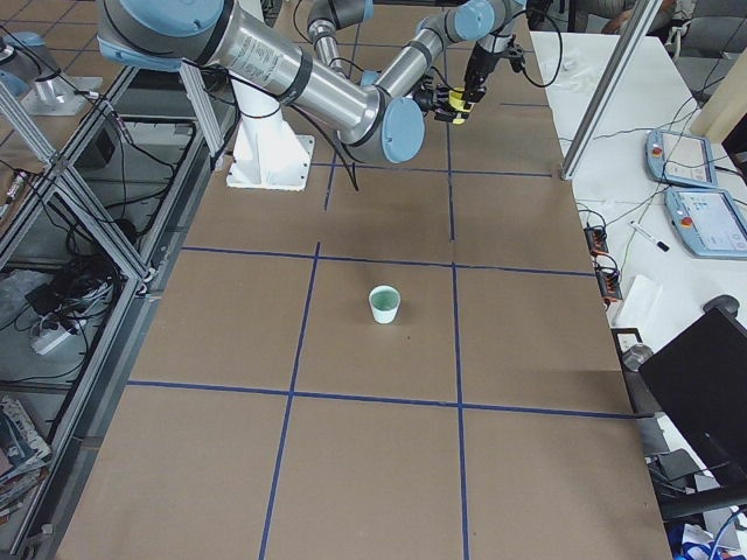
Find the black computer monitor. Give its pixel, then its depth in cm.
(698, 382), 83.2 cm
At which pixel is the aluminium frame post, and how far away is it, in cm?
(642, 19), 101.4 cm
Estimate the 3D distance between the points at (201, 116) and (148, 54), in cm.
71.9
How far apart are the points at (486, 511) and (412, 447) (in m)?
0.19
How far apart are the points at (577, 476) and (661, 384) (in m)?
0.27
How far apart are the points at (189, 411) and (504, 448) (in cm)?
72.2
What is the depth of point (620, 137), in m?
1.74
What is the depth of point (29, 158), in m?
1.50
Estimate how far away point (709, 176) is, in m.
1.57
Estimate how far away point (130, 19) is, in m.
0.56
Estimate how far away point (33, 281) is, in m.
2.03
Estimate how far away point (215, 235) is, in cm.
130.2
